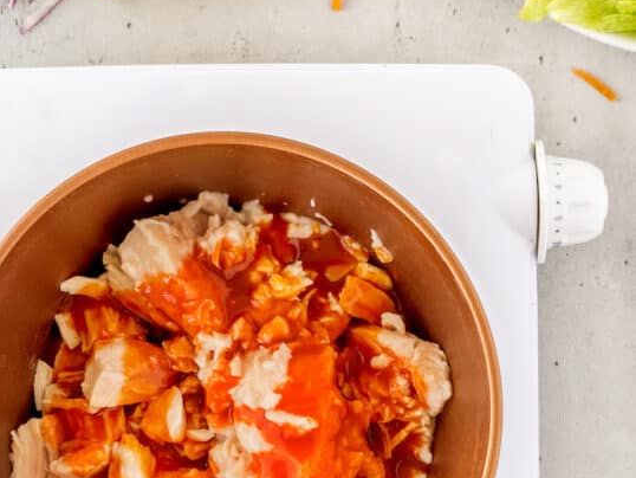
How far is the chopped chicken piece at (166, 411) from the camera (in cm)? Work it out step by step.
Edge pixels: (173, 385), (173, 444)
True span: about 2.0 cm
Span in pixels = 444 - 385 = 59 px
Focal length: about 2710 px
Depth = focal length * true span / span in pixels = 2710 * 2.0 / 59 = 91.9 cm
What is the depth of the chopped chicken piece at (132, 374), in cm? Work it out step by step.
Edge pixels: (84, 373), (172, 373)
True span: about 3.1 cm
Span in pixels = 172 - 84 = 88 px
Depth = focal length * true span / span in pixels = 2710 * 3.1 / 88 = 95.5 cm
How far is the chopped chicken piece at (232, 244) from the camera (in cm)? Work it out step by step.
Edge pixels: (249, 224), (217, 270)
True span: about 2.0 cm
Span in pixels = sqrt((249 - 217)^2 + (270 - 224)^2) = 56 px
Depth = focal length * true span / span in pixels = 2710 * 2.0 / 56 = 96.8 cm
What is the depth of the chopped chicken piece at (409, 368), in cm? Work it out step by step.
Edge pixels: (353, 328), (448, 402)
True span: about 4.2 cm
Span in pixels = sqrt((448 - 353)^2 + (402 - 328)^2) = 120 px
Depth = focal length * true span / span in pixels = 2710 * 4.2 / 120 = 94.8 cm
